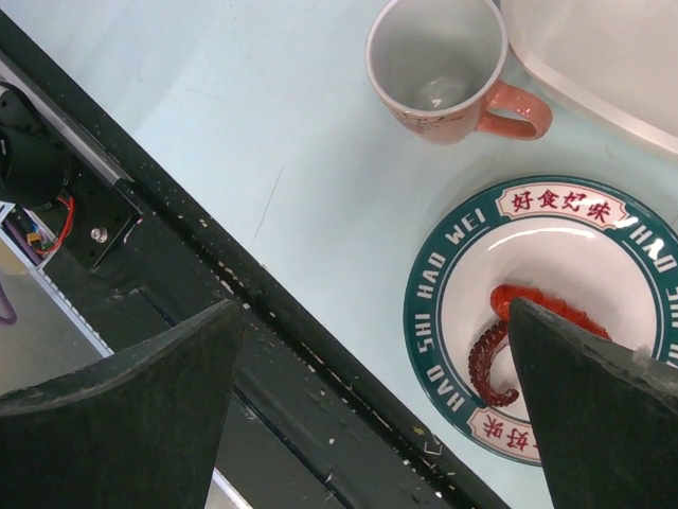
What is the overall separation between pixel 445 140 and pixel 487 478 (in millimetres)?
252

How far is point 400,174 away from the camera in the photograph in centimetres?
36.2

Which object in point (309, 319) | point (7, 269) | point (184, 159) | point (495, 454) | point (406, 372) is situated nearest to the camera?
point (495, 454)

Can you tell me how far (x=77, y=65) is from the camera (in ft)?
1.526

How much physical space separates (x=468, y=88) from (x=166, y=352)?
30.9cm

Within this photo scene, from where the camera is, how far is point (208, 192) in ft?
1.354

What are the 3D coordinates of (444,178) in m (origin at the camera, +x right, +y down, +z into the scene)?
(0.083, -0.059, 0.351)

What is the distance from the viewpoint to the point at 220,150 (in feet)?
1.352

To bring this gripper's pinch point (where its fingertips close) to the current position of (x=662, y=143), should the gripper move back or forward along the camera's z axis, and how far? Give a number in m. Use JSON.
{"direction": "forward", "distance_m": 0.090}

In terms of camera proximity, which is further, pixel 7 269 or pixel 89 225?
pixel 7 269

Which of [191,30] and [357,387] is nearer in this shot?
[357,387]

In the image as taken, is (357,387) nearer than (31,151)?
Yes

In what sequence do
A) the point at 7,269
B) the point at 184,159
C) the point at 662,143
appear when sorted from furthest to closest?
the point at 7,269 → the point at 184,159 → the point at 662,143

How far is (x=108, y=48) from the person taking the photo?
17.94 inches

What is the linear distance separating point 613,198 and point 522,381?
0.225 metres

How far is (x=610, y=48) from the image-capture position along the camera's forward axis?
321mm

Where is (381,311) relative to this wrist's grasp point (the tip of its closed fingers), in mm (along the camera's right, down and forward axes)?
(23, 27, 211)

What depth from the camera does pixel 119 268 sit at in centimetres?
42.6

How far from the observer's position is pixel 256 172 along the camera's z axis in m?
0.400

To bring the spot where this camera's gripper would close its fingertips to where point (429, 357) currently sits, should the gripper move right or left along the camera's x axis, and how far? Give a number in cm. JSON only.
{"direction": "right", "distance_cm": 5.5}

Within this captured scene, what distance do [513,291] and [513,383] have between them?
2.62 inches

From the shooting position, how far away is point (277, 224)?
1.282 ft

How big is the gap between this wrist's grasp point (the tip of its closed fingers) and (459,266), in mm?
201

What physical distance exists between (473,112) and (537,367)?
18.9 cm

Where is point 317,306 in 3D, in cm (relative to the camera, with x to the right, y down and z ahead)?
(-1.7, 4.3, 37.6)

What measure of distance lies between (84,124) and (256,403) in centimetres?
31.9

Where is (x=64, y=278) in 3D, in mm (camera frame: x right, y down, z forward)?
(-254, 22, 441)
